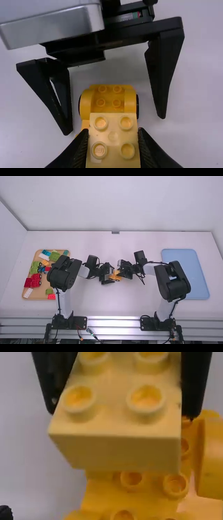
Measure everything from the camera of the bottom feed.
The pale yellow block @ (114, 453) sideways from the fingers: how far, in cm? 0.5cm left
Depth reading at the pale yellow block @ (114, 453), in cm? roughly 6.5cm
On the wrist camera, does the arm need to shift up or down to be pointed dead at the pale yellow block @ (114, 453)? up
